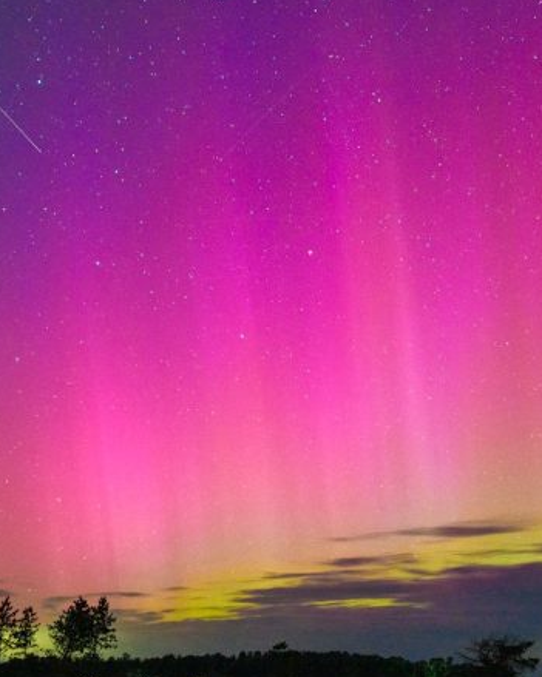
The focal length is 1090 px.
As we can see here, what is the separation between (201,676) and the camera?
5623 cm

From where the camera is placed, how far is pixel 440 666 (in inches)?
2207

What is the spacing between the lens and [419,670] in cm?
5688

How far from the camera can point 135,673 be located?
52222mm

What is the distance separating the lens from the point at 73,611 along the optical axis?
78.0 meters

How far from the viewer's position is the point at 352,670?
59202 mm
